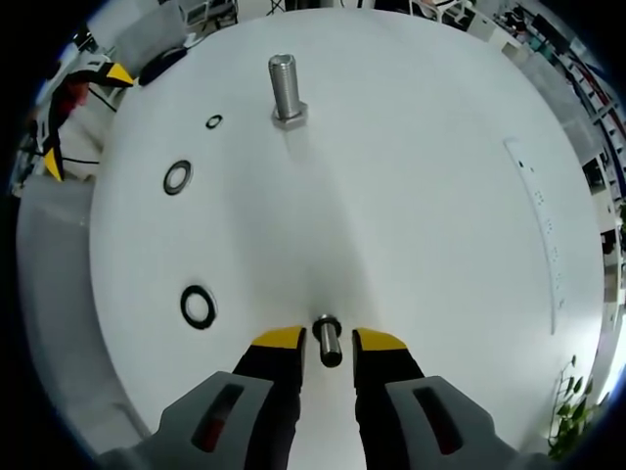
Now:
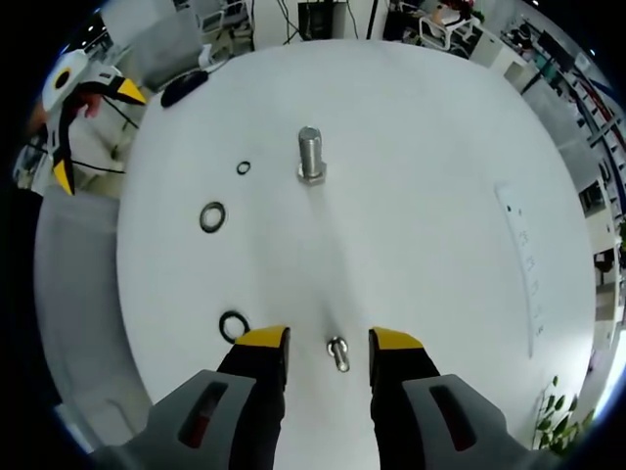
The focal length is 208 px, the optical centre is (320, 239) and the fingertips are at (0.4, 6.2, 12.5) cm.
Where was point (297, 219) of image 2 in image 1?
[273, 167]
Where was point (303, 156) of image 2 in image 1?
[277, 91]
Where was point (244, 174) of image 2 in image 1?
[214, 128]
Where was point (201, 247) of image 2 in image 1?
[164, 212]
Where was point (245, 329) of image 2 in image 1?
[209, 309]
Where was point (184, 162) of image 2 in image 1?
[155, 128]
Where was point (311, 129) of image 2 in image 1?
[284, 56]
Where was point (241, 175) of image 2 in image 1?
[211, 129]
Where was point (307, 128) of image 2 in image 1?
[279, 56]
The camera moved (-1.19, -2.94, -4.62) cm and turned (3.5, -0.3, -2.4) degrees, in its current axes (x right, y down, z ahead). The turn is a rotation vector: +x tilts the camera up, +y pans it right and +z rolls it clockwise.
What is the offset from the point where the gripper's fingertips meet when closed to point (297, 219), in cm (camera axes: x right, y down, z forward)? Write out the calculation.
Match in image 1: (273, 167)
Lens distortion: too large to triangulate
Depth by eye ≈ 20.5 cm
Right of the camera = (x - centre x) × depth / focal length = (297 - 320) × 20.5 / 208 = -2.3 cm
Down from the camera = (y - centre y) × depth / focal length = (219 - 239) × 20.5 / 208 = -2.0 cm
From the fingertips = (right, down, depth) - fingertips = (-2.3, -2.0, 20.5) - (0.4, 6.2, 12.5) = (-2.7, -8.2, 8.0) cm
Between the fingers? no
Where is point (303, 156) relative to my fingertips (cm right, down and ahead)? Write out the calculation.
Match in image 1: (277, 91)
Lens distortion: too large to triangulate
Depth by eye ≈ 17.7 cm
Right of the camera ≈ -1.5 cm
Down from the camera ≈ -7.5 cm
From the fingertips = (right, down, depth) - fingertips = (-1.5, -7.5, 17.7) - (0.4, 6.2, 12.5) = (-1.9, -13.7, 5.2) cm
Between the fingers? no
